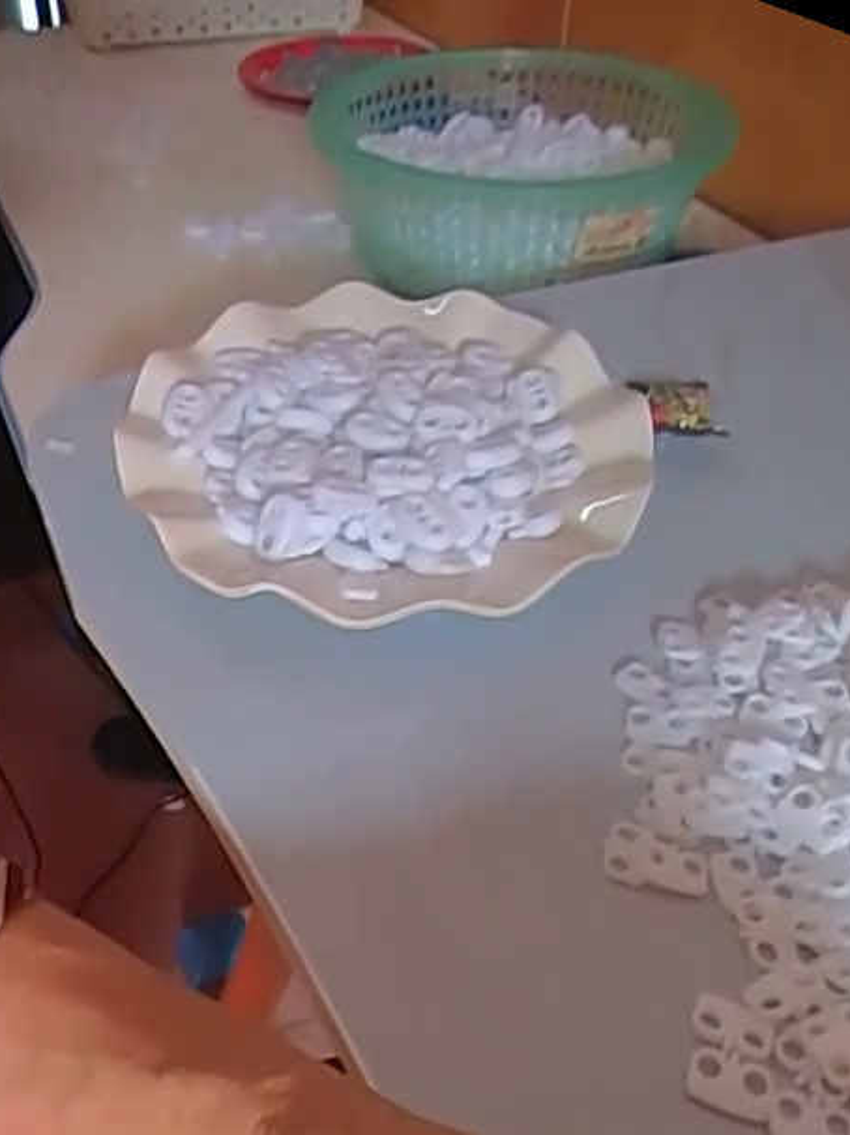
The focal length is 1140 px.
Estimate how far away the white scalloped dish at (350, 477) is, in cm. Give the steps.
Edges: (116, 456), (654, 456)
Physical size ≈ 18.6 cm
Apparent size = 654 - 116 = 538 px
Distance from the camera = focal length · physical size / apparent size = 1140 · 18.6 / 538 = 39.4 cm
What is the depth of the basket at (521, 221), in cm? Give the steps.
Edges: (313, 141), (737, 117)
Physical size ≈ 23.4 cm
Apparent size = √((737 - 313)² + (141 - 117)²) = 425 px
Distance from the camera = focal length · physical size / apparent size = 1140 · 23.4 / 425 = 62.8 cm
